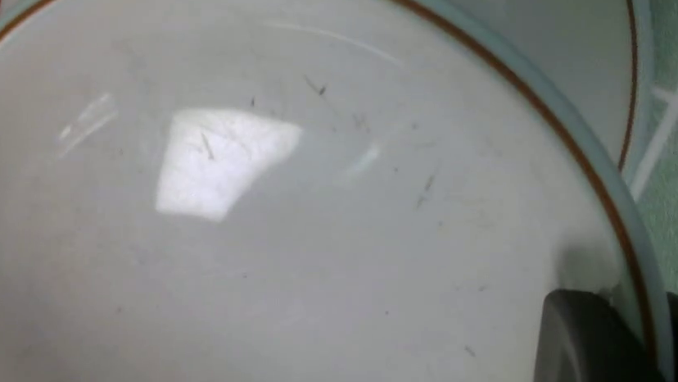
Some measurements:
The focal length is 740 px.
1. So is the point at (626, 160) further from the camera than 8 cm, would you say? Answer yes or no.
Yes
2. Depth estimate for the point at (107, 243), please. [cm]
13.0 cm
3. How far is the point at (11, 161) located from the point at (185, 179), in cm?
3.0 cm
4. Estimate, in the real 3D scene, the distance from the point at (133, 337) to the point at (566, 20). [cm]
13.5 cm
5. What's the distance to the point at (566, 20) from the camera position, in cm?
19.5 cm
6. How far does the point at (11, 161) lie from the point of view of this shot, in cm?
12.4 cm
